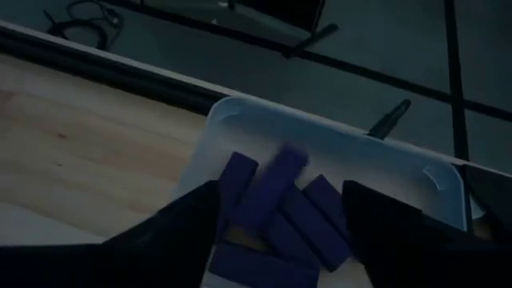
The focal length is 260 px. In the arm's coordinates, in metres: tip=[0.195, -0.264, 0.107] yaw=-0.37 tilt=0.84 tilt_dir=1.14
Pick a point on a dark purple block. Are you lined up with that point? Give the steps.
Dark purple block: pixel (262, 198)
Where the gripper would land if lowered straight down: (265, 225)
Error right in the picture ≈ -0.004 m
Error up in the picture ≈ 0.018 m
Picture right, in the arm's axes = (cos(yaw), sin(yaw)) = (cos(-0.37), sin(-0.37)) = (0.932, -0.362)
Picture up, in the arm's axes = (-sin(yaw), cos(yaw)) = (0.362, 0.932)
Move = error right × picture right + error up × picture up = -0.004 × (0.932, -0.362) + 0.018 × (0.362, 0.932) = (0.003, 0.018) m
Goal = tip + move = (0.195, -0.264) + (0.003, 0.018) = (0.198, -0.246) m
Distance to move = √(0.003² + 0.018²) = 0.018 m
Lined up (within 0.02 m)? 0.018 < 0.02, so yes
